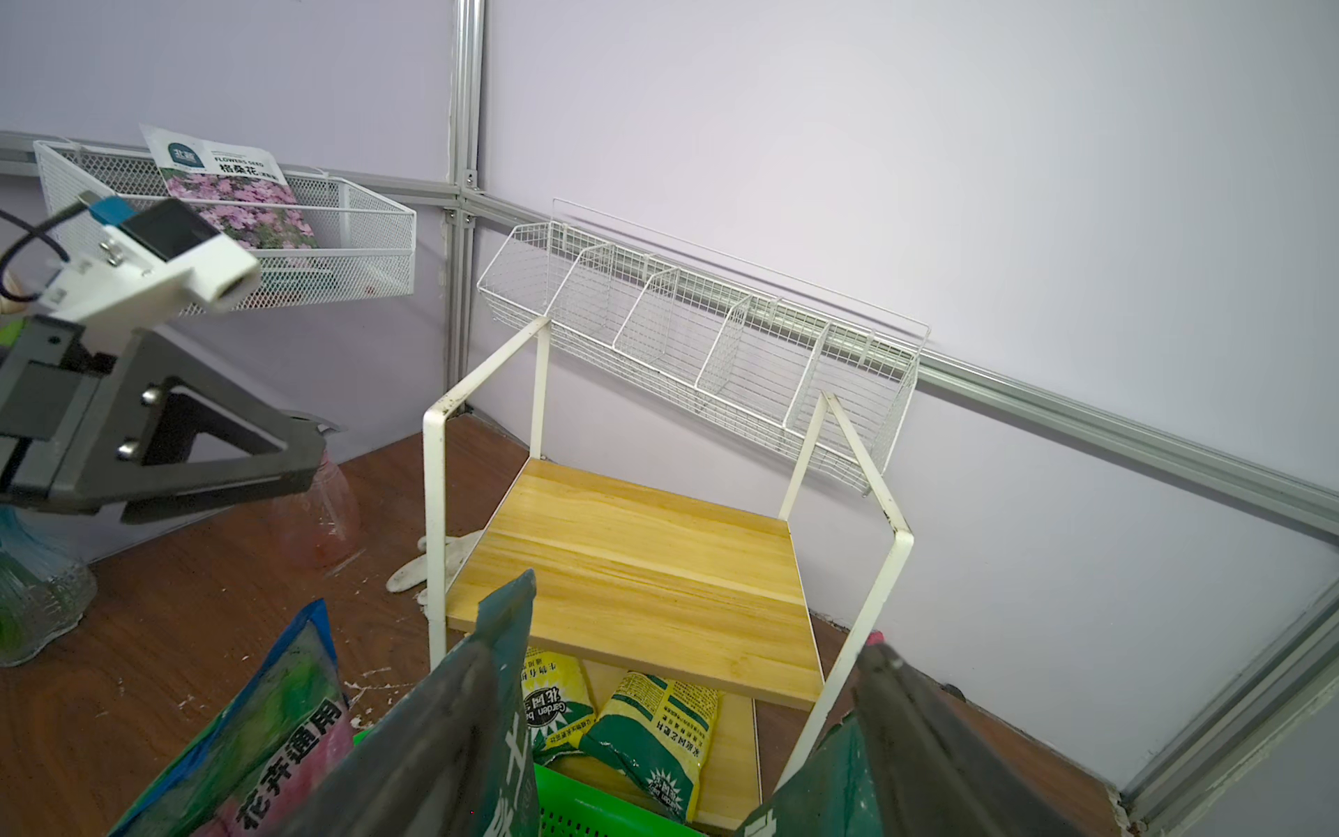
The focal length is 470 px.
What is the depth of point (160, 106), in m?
0.469
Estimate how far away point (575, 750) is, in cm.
41.7
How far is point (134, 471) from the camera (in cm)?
17.4
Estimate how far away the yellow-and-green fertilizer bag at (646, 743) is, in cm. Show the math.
Actual span ≈ 11.3 cm
Edges: (588, 730), (706, 757)
Span in the image = √((706 − 588)² + (757 − 730)²) = 121 px
Distance from the camera = focal length × actual span ÷ span in the image = 470 × 11.3 ÷ 121 = 43.9 cm
